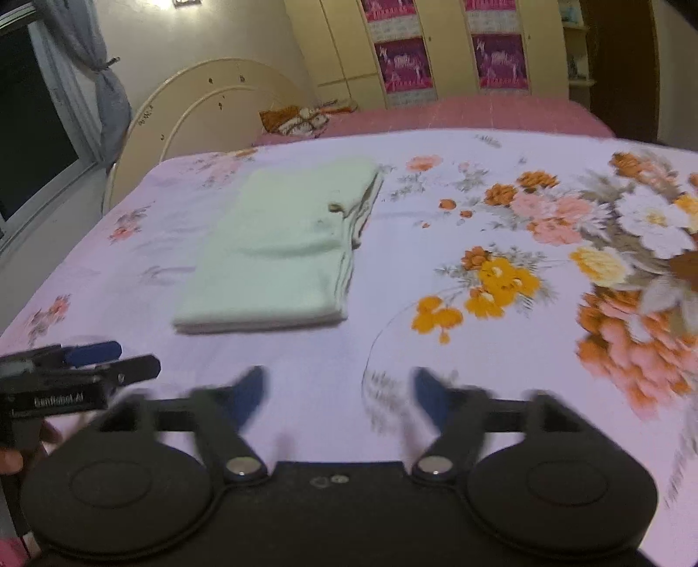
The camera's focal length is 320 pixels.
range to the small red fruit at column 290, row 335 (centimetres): Not in view.
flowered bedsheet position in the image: column 524, row 270
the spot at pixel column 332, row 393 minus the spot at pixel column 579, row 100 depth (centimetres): -167.4
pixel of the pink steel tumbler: Pink steel tumbler not visible.
